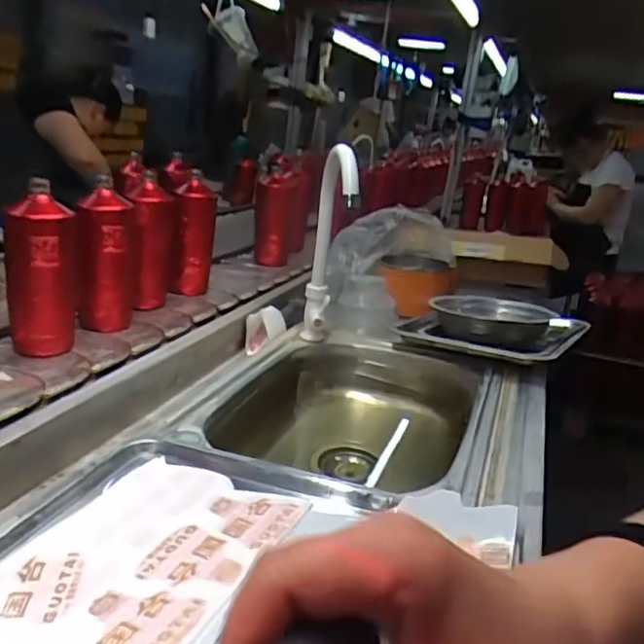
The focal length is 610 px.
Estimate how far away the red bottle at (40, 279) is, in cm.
75.8
